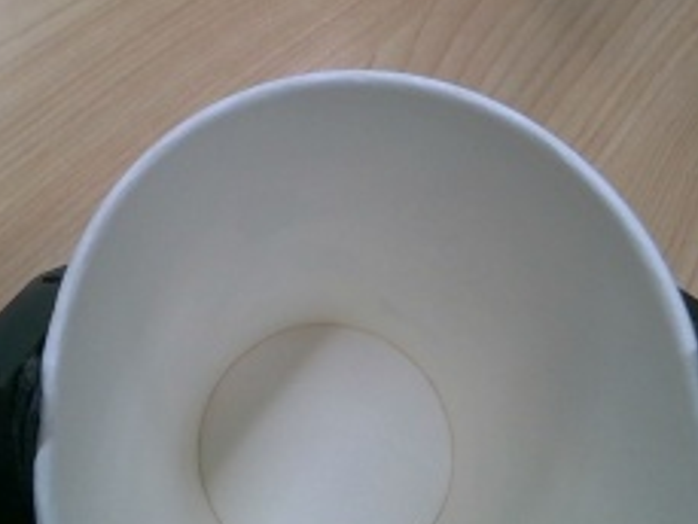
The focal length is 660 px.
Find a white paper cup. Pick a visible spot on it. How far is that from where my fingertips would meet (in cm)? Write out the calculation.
Where the fingertips would meet: pixel (333, 304), depth ~ 11.2 cm
White paper cup: pixel (324, 452), depth ~ 12.7 cm
Ahead = object depth - fingertip depth = 12.7 - 11.2 = 1.5 cm
Right of the fingertips ~ 0.0 cm
Down from the fingertips ~ 2.9 cm
Total distance = sqrt(ahead**2 + right**2 + down**2) = sqrt(1.5**2 + 0.0**2 + 2.9**2) = 3.3 cm
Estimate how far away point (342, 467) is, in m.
0.125
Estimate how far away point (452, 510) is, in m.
0.113
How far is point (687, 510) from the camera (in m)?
0.069
